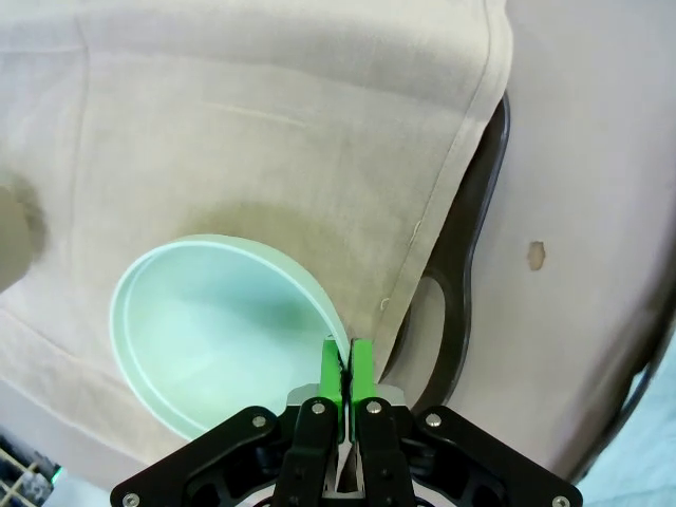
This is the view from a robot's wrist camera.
Relative to the camera, the point at [664, 161] sits at a depth of 0.15 metres.
The point at [248, 43] appears at a camera distance of 0.15 metres.
The camera sees the point at [588, 38] at a depth of 0.14 metres.
